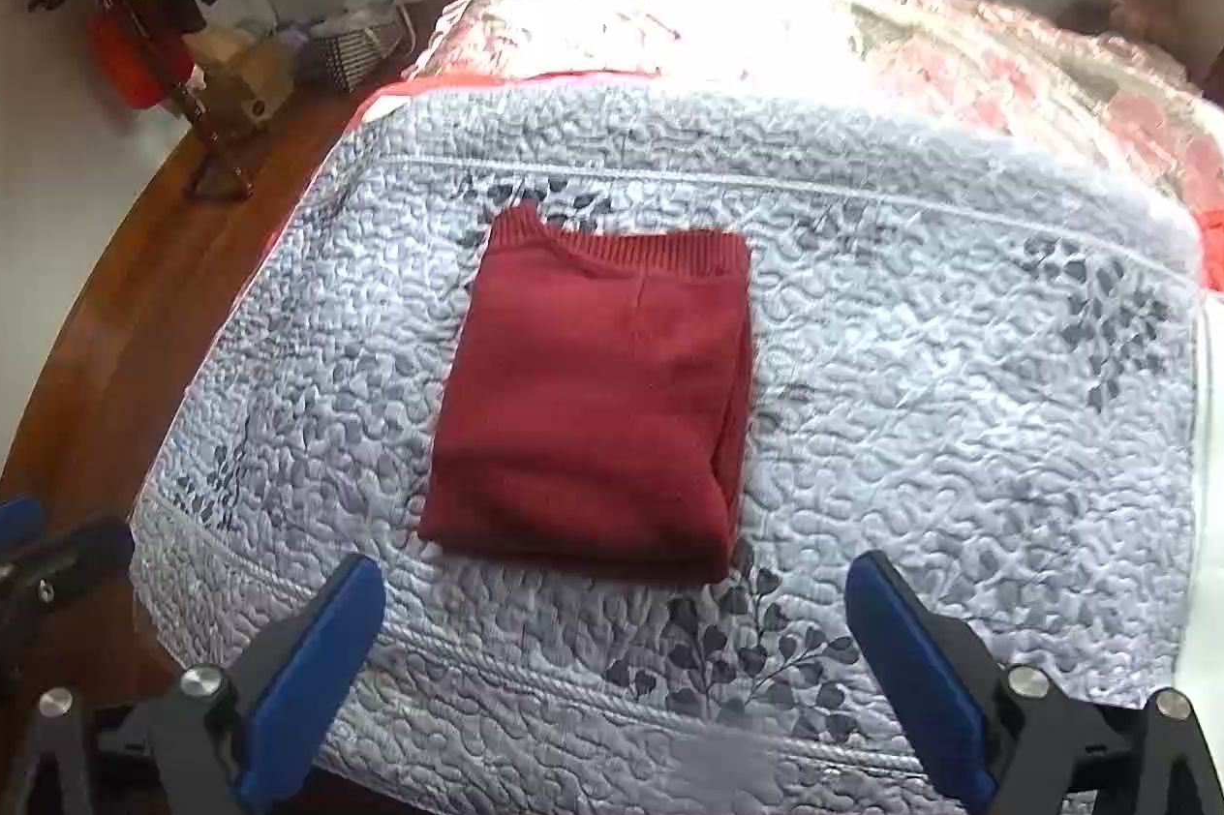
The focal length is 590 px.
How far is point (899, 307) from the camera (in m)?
0.482
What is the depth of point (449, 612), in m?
0.439
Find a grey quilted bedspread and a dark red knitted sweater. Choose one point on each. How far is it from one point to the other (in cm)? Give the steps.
Grey quilted bedspread: pixel (953, 394), depth ≈ 44.7 cm
Dark red knitted sweater: pixel (599, 394), depth ≈ 44.9 cm
Difference across the image ≈ 29.8 cm
Depth difference = 44.9 − 44.7 = 0.2 cm
Distance = √(difference across the image² + depth difference²) = √(29.8² + 0.2²) = 29.8 cm
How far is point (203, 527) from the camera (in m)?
0.549
